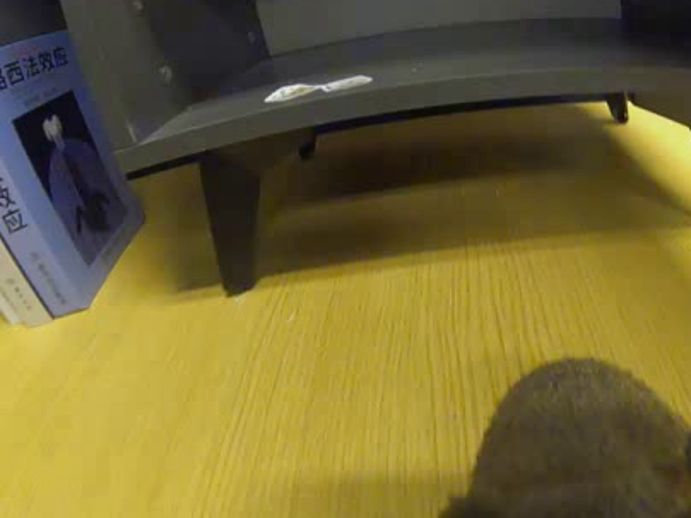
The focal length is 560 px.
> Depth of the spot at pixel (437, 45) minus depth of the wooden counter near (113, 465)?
0.118 meters
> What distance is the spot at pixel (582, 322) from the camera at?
0.258 meters
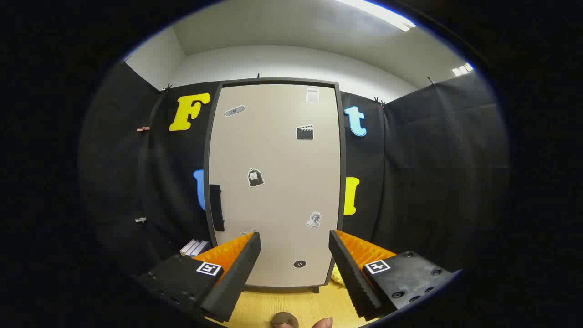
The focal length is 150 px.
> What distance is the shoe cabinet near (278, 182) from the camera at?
0.397 meters
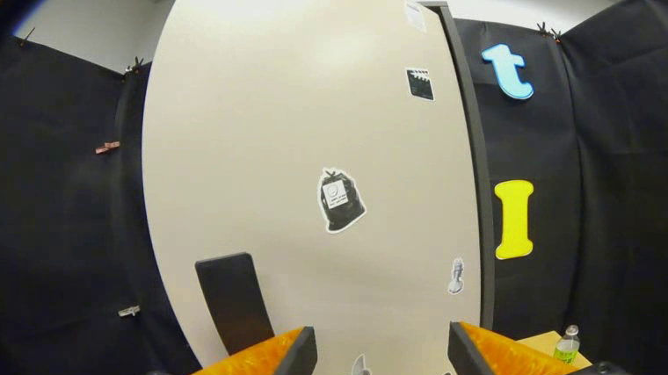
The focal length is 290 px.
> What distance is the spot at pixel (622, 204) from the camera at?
0.623 meters
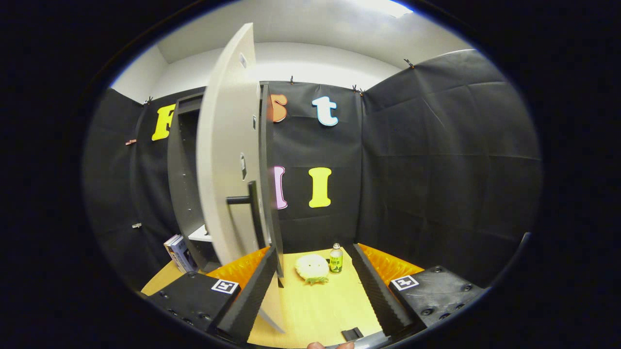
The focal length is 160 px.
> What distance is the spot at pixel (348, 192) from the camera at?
1.184 meters
